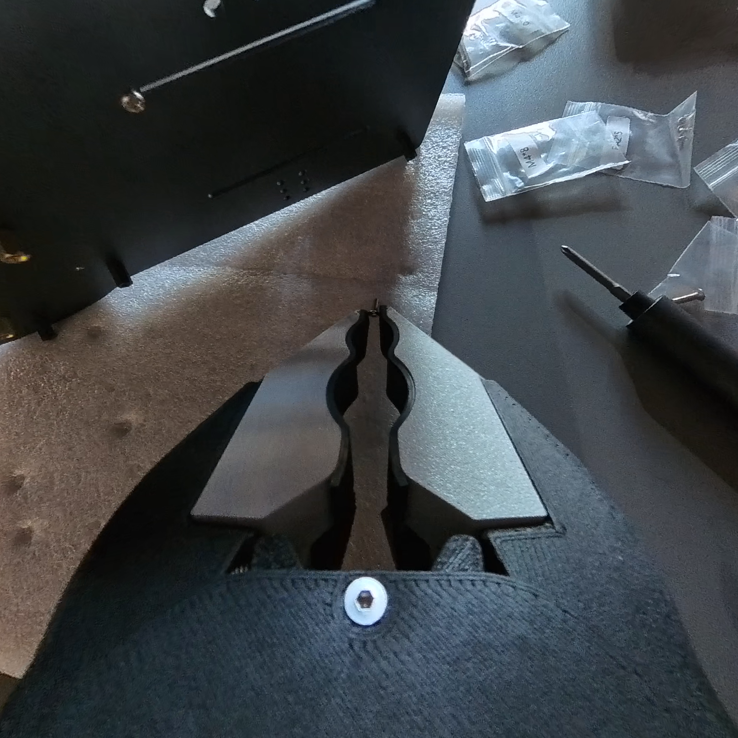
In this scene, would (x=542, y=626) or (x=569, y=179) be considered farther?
(x=569, y=179)

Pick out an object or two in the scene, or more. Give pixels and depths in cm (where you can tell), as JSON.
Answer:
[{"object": "tiny dark screw", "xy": [375, 305]}, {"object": "white foam sheet", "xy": [175, 358], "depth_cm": 16.8}, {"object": "black perforated plate", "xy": [175, 97], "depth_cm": 8.9}, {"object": "black screwdriver", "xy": [697, 334], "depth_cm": 12.7}]

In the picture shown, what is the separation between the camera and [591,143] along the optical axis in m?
0.163

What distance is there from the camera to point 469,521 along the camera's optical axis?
0.065 metres

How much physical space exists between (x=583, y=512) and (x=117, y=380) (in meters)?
0.185

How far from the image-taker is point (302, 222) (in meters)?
0.176

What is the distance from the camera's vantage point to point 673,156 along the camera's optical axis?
6.23 inches

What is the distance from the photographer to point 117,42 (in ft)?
0.232

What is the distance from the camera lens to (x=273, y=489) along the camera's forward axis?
0.234 ft

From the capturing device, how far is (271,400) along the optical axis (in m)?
0.091

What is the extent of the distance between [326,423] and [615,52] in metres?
0.242

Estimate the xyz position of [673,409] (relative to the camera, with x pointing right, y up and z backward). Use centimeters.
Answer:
(11.3, -1.5, -13.6)

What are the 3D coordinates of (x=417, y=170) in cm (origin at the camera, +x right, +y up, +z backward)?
(2.4, 9.8, -17.4)

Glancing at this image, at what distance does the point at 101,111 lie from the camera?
0.084 m

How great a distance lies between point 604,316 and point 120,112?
0.173 m

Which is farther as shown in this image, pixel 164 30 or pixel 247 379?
pixel 247 379

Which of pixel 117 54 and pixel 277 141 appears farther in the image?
pixel 277 141
